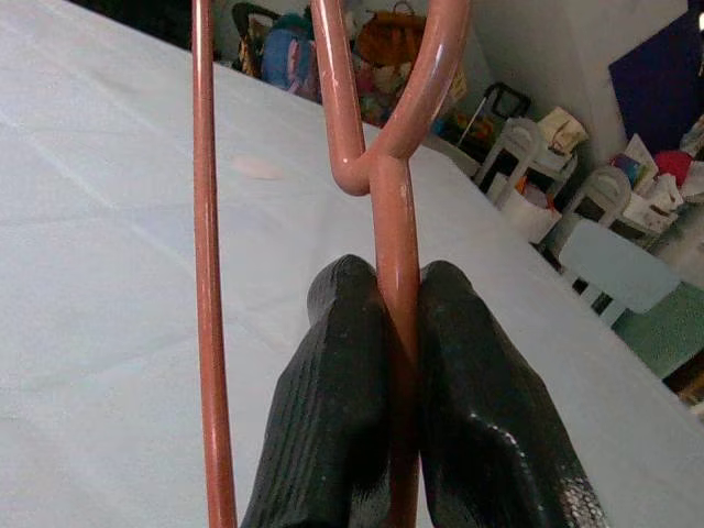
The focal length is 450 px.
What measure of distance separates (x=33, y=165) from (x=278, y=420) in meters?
0.344

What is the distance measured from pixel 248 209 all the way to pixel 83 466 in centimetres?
24.7

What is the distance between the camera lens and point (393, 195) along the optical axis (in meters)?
0.086

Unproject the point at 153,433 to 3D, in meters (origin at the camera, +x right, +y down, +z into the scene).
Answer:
(-0.082, 0.073, 0.187)

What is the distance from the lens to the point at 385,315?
0.258 ft

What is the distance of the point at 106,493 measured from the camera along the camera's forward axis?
6.34 inches

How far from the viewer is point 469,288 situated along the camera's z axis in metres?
0.081

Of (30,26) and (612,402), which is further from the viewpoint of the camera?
(30,26)

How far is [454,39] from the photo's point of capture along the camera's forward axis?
0.083 meters

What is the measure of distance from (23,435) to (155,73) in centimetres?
54.5

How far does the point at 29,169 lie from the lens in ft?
1.019

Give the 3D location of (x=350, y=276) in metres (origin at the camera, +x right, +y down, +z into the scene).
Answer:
(0.000, 0.003, 0.084)

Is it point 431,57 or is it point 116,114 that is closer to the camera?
point 431,57

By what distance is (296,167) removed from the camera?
1.677 ft

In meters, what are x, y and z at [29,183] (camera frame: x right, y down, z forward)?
(-0.214, -0.050, 0.299)

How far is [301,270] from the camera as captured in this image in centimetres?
33.6

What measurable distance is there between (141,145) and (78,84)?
0.137 metres

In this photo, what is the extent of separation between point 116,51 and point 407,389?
0.691m

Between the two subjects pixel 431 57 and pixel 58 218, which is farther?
pixel 58 218

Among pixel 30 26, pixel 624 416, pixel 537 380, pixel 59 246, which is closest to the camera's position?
pixel 537 380

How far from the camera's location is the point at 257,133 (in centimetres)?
55.8

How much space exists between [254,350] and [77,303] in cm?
9.4

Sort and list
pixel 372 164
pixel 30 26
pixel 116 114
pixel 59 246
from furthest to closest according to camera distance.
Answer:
pixel 30 26, pixel 116 114, pixel 59 246, pixel 372 164
